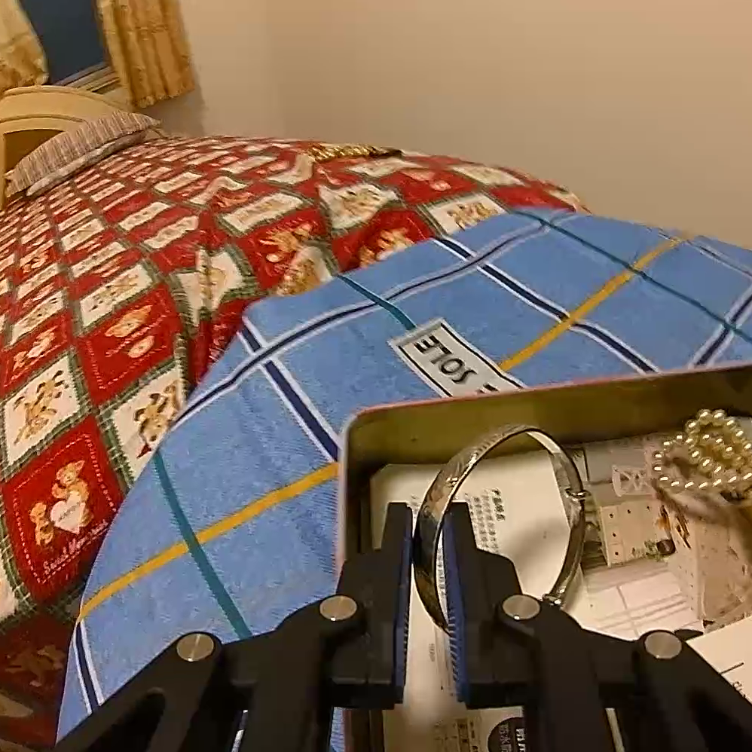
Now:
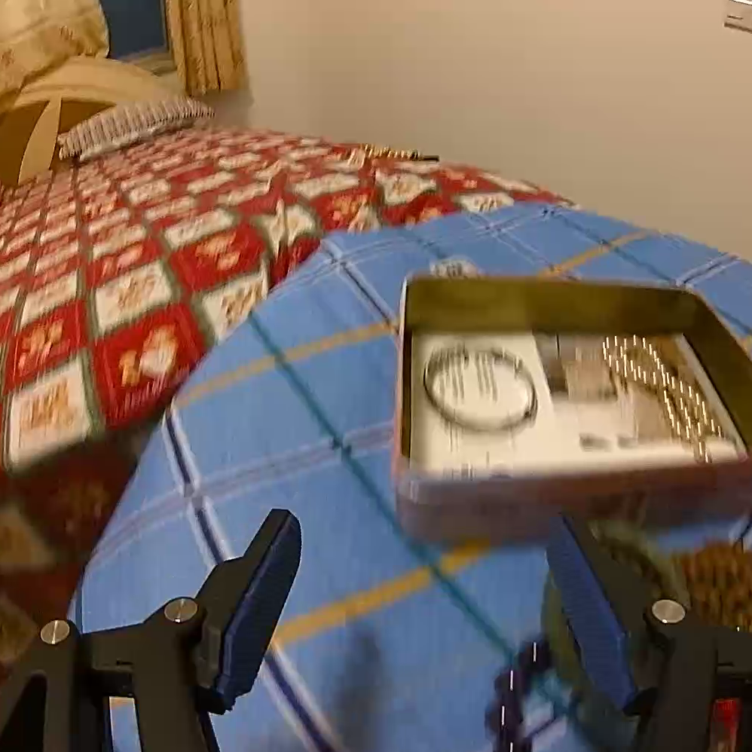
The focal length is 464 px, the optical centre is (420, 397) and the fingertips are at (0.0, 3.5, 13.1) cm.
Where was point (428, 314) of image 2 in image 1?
[389, 449]
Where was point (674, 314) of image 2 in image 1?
[739, 395]
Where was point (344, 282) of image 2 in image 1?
[274, 392]
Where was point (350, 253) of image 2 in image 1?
[279, 342]
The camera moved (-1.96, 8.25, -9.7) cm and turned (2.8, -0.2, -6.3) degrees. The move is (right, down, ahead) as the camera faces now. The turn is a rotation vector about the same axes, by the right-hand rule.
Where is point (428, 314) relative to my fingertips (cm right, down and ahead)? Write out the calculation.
In image 1: (389, 449)
Lens distortion: small
Without the rotation = (389, 449) rotated by (-2.8, 0.2, 6.3) degrees = (384, 468)
Parallax in y = 468 - 314 = 154 px
Pixels from centre = 468 - 397 = 71 px
Depth = (focal length · move down - pixels from centre · move ahead) / parallax = (464 · 8.25 - 71 · (-9.7)) / 154 = (3828 - (-688.7)) / 154 = 4516.7 / 154 = 29.3 cm
Right of the camera = (x - centre x) · depth / focal length = (428 - 420) · 29.3 / 464 = 0.5 cm
Down from the camera = (y - centre y) · depth / focal length = (314 - 397) · 29.3 / 464 = -5.2 cm
From the fingertips = (right, down, depth) - fingertips = (0.5, -5.2, 29.3) - (0.0, 3.5, 13.1) = (0.5, -8.7, 16.2) cm
Would the fingertips close on that exact spot? no
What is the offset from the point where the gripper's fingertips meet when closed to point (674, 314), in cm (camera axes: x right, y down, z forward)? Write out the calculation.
In image 1: (739, 395)
Lens distortion: too large to triangulate
Depth ≈ 28.3 cm
Right of the camera ≈ 17.5 cm
Down from the camera ≈ -5.7 cm
From the fingertips = (right, down, depth) - fingertips = (17.5, -5.7, 28.3) - (0.0, 3.5, 13.1) = (17.5, -9.2, 15.2) cm
Would the fingertips close on that exact spot? no
